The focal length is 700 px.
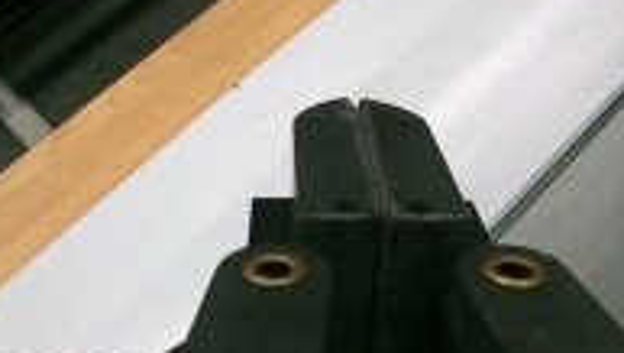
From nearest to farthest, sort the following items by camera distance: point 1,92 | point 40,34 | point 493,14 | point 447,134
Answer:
point 447,134 < point 493,14 < point 1,92 < point 40,34

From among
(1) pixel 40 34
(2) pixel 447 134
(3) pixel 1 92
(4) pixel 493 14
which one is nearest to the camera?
(2) pixel 447 134

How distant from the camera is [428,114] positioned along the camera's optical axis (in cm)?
28.6

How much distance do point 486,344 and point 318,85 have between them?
256mm

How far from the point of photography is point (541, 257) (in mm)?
81

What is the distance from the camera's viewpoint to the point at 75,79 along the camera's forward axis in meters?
1.650

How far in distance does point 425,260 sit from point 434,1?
0.272 m

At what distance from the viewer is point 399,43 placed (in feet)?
1.054

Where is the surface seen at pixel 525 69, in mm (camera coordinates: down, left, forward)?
(-43, -87, 288)

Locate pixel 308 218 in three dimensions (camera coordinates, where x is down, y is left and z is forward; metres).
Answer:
(0.005, 0.000, 0.085)

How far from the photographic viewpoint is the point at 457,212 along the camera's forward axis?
0.280 ft

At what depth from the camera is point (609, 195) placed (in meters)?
0.235

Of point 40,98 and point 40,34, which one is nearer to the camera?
point 40,98

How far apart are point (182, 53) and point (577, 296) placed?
0.358m

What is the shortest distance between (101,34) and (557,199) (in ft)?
5.500

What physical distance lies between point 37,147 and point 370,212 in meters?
0.338

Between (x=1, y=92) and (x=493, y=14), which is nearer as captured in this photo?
(x=493, y=14)

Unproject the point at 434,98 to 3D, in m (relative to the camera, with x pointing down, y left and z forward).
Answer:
(-0.032, -0.051, 0.291)

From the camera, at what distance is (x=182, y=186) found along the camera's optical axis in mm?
300

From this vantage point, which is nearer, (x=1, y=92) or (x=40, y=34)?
(x=1, y=92)

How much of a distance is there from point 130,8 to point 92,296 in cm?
164.3

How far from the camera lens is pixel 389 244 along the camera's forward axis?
84 millimetres

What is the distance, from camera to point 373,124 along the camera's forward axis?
11.1cm
